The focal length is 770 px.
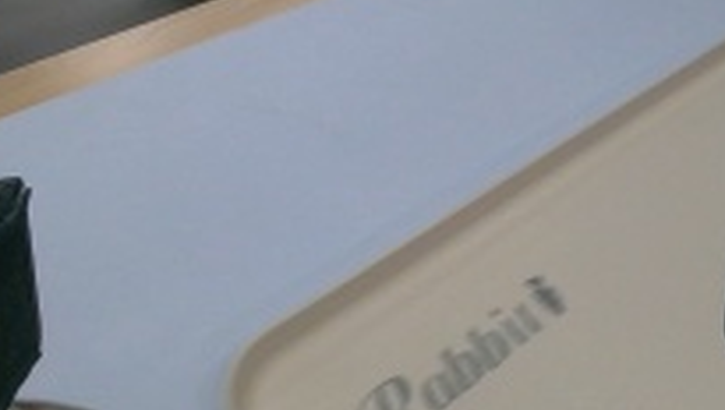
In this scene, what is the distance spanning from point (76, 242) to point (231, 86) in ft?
0.461

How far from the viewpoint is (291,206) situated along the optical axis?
1.092 ft

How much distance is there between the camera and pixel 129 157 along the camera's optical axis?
36.5cm

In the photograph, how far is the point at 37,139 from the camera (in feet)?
1.236

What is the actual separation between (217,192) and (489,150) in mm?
129

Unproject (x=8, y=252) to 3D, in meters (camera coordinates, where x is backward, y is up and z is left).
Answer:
(-0.084, -0.005, 0.040)

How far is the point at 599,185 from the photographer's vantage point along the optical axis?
1.117 ft

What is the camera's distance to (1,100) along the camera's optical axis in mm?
449

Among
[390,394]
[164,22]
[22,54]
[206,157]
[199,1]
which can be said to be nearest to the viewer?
[390,394]

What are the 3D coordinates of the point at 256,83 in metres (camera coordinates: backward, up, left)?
(-0.421, 0.068, 0.059)

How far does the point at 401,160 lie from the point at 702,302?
0.138 m

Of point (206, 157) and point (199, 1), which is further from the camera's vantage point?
point (199, 1)

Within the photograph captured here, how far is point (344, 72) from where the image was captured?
16.92 inches

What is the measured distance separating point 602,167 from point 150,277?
0.203 m

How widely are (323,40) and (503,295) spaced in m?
0.233

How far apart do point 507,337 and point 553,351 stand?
16 mm

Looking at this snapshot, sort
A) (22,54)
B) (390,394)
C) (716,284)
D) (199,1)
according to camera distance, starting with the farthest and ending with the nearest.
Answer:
(199,1) > (22,54) > (716,284) > (390,394)

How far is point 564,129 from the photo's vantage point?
0.380 metres

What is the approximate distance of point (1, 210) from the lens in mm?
83

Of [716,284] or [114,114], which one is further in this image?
[114,114]

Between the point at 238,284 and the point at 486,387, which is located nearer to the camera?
the point at 486,387

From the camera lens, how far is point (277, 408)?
24.6cm

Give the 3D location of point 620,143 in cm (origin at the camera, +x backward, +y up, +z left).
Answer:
(-36.7, 2.9, -11.9)
